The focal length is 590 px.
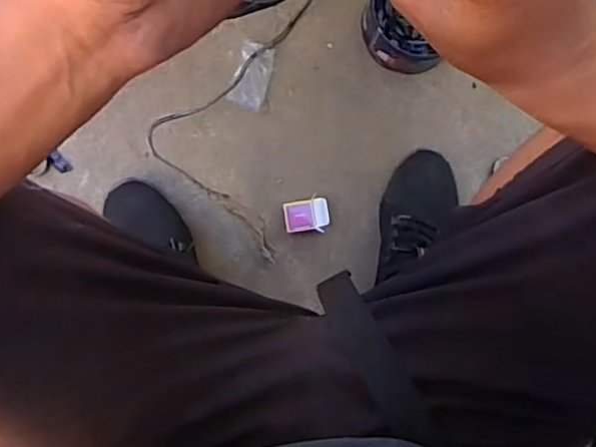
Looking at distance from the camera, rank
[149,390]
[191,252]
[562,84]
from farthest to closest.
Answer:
[191,252]
[149,390]
[562,84]

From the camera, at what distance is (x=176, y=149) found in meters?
0.767

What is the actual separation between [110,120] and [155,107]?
0.190 feet

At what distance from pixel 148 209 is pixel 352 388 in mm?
386

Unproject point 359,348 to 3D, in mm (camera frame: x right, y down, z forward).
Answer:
(46, 94, 442)

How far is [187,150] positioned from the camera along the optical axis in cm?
77.1

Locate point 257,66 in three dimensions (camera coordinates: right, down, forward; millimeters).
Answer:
(-51, -202, 761)

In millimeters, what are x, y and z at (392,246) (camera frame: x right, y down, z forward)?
(116, 28, 717)

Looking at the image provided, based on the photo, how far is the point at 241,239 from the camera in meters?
0.772

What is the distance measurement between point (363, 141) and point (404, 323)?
1.267ft

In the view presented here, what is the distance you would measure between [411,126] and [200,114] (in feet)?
0.918

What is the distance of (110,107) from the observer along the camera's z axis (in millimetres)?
755

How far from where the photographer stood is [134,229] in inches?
28.06

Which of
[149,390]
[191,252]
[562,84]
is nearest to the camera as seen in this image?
[562,84]

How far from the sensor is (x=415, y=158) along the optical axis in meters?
0.755

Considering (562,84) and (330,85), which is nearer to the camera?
(562,84)

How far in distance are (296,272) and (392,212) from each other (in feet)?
0.487

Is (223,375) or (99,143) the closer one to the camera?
(223,375)

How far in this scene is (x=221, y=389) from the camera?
17.00 inches

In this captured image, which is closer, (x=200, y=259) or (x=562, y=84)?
(x=562, y=84)

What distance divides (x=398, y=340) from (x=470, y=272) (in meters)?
0.075

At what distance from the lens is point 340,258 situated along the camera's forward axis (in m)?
0.773

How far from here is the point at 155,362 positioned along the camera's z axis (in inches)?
15.94
